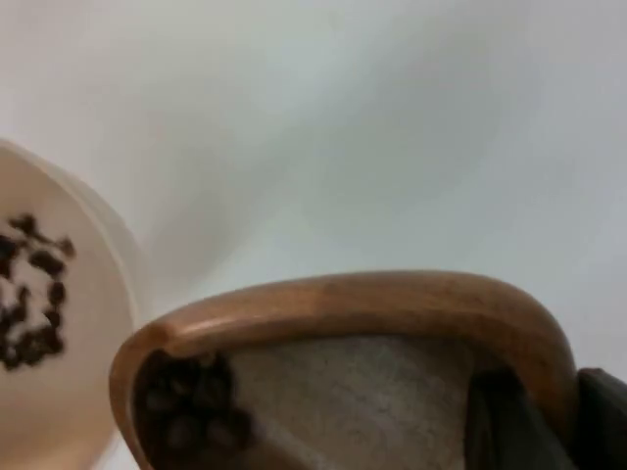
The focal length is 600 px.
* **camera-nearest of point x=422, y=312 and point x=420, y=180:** point x=422, y=312
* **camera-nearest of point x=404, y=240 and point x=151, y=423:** point x=151, y=423
